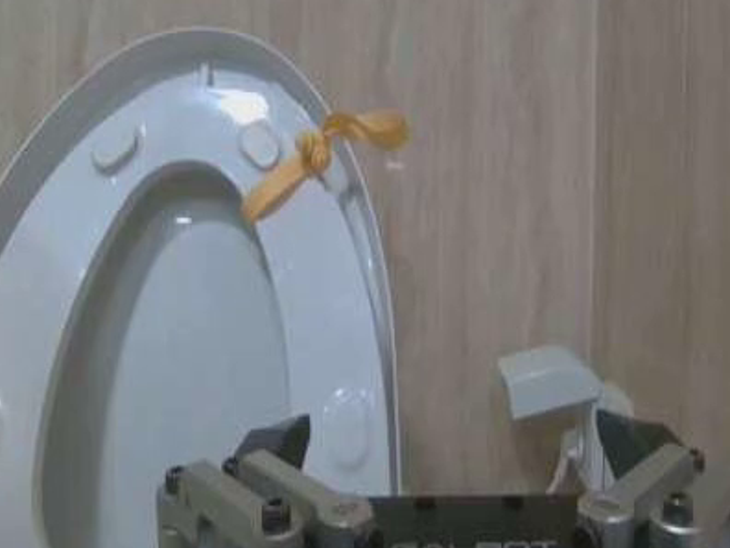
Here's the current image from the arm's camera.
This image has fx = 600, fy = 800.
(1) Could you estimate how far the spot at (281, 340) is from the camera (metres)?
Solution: Around 0.556 metres.
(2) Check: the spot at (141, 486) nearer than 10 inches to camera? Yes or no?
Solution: no
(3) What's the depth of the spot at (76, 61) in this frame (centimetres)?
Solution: I'd say 82.3 centimetres.
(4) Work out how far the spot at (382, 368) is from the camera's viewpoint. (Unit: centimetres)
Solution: Around 49.0 centimetres.
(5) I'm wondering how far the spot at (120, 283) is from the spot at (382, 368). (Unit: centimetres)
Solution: Close to 25.1 centimetres.
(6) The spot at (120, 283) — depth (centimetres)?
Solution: I'd say 56.1 centimetres.
